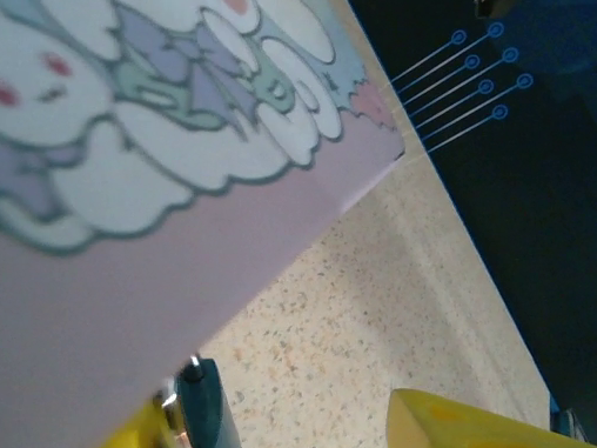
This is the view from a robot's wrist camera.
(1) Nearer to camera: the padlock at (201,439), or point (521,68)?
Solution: the padlock at (201,439)
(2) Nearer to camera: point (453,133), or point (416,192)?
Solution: point (416,192)
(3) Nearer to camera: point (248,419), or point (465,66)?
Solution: point (248,419)
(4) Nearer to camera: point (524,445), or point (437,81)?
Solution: point (524,445)
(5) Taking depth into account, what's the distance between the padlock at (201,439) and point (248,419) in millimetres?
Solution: approximately 61mm
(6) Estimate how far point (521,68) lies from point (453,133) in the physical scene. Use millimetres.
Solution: approximately 106mm
